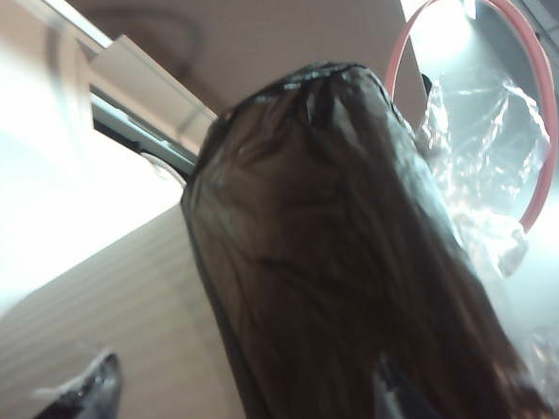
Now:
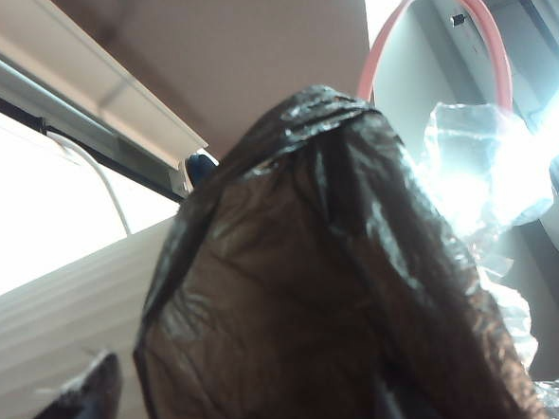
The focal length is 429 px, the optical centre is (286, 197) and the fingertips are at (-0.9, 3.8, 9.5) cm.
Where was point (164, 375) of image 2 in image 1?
[202, 228]
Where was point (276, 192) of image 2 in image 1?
[278, 116]
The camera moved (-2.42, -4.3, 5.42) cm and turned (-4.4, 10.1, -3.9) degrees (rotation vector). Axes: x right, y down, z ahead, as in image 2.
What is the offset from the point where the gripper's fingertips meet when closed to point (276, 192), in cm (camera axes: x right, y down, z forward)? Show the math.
In image 1: (278, 116)
Lens distortion: small
Without the rotation = (278, 116) rotated by (4.4, -10.1, 3.9) degrees = (207, 76)
Disparity in y = 76 − 192 = -116 px
Pixels from centre = 76 − 197 = -121 px
Depth = (focal length × move down − pixels from centre × move ahead) / disparity = (429 × (-4.3) − (-121) × 5.42) / (-116) = (-1844.7 − (-655.82)) / (-116) = -1188.88 / (-116) = 10.2 cm
Right of the camera = (x − centre x) × depth / focal length = (276 − 286) × 10.2 / 429 = -0.2 cm
Down from the camera = (y − centre y) × depth / focal length = (192 − 197) × 10.2 / 429 = -0.1 cm
Offset = (right, down, depth) − fingertips = (-0.2, -0.1, 10.2) − (-0.9, 3.8, 9.5) = (0.7, -3.9, 0.7) cm
Between the fingers? no
